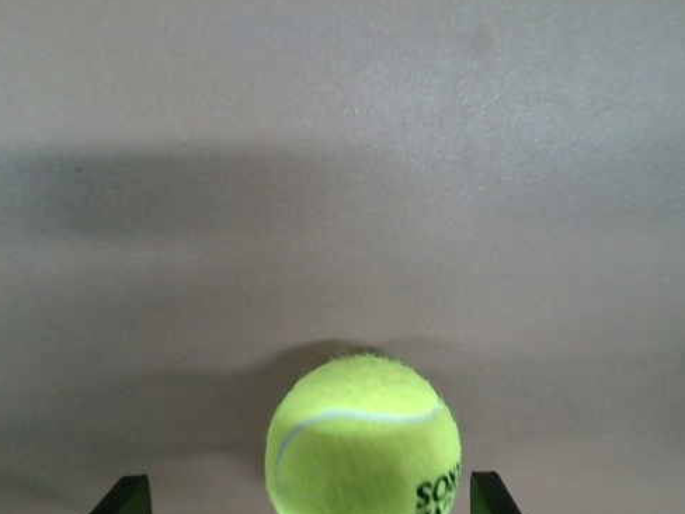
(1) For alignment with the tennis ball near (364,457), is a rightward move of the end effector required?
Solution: yes
